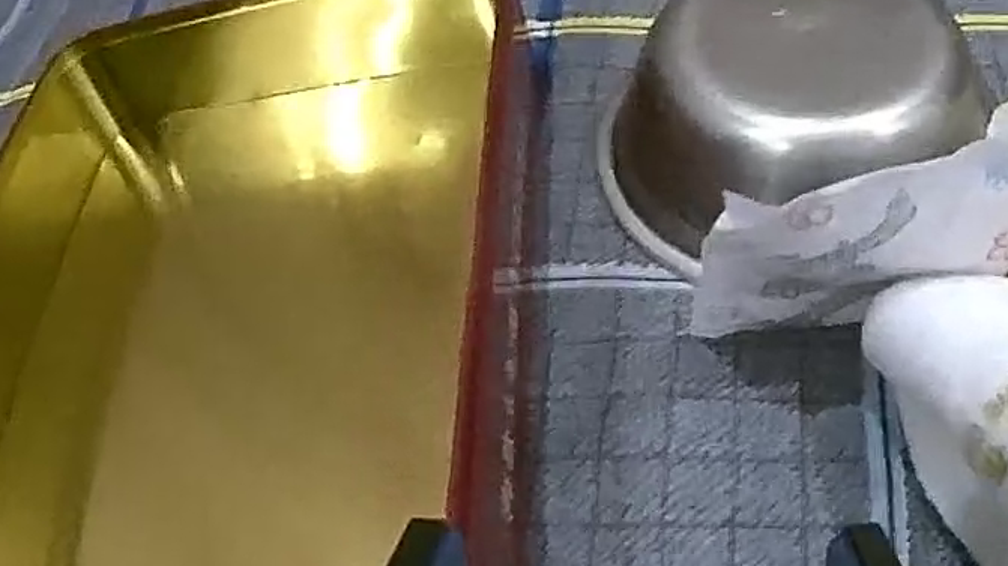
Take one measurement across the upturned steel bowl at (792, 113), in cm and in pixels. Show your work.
Physical size ≈ 11.5 cm
Edges: (599, 175), (945, 5)
Size in the image = sqrt((945 - 599)^2 + (175 - 5)^2) = 386 px
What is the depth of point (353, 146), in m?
0.293
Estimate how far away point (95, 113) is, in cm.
29.8
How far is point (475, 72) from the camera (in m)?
0.305
